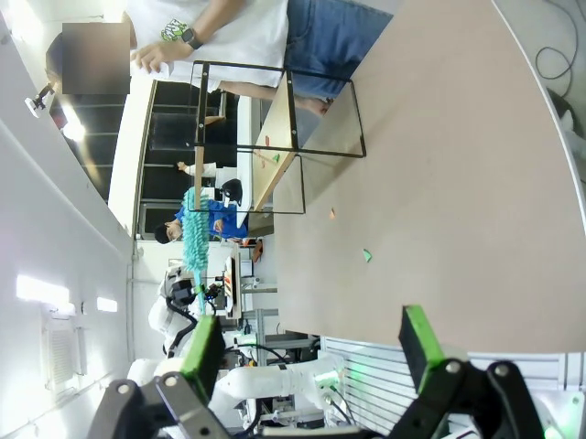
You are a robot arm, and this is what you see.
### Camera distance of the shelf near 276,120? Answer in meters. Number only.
0.73

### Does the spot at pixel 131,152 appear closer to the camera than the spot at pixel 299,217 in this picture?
no

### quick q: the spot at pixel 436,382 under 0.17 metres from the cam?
yes

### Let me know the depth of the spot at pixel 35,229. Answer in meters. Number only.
2.09

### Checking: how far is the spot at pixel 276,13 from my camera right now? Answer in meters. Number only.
0.72

